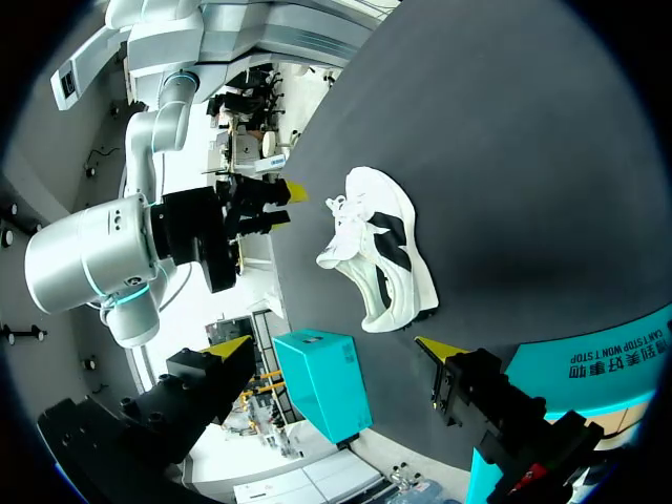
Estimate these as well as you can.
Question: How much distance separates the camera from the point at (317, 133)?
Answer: 57.2 cm

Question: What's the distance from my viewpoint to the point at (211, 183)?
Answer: 309.7 cm

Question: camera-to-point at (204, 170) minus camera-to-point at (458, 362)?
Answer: 300.4 cm

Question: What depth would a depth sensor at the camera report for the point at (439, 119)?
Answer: 26.2 cm

